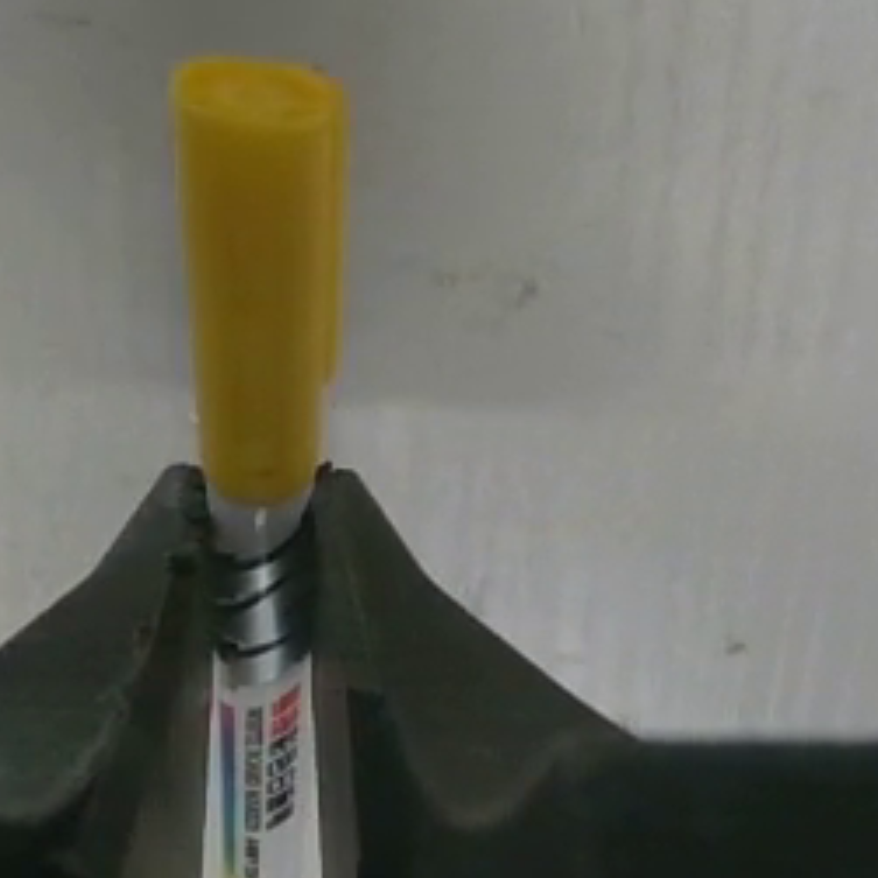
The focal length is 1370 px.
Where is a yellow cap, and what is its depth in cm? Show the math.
Position in the image: (260, 127)
Edge pixels: (190, 281), (337, 281)
Size in pixels = 337 - 190 = 147 px
True size ≈ 1.2 cm
Depth = focal length * true size / size in pixels = 1370 * 1.2 / 147 = 11.2 cm
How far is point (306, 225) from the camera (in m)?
0.11
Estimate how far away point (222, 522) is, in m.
0.13
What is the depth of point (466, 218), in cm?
15.4
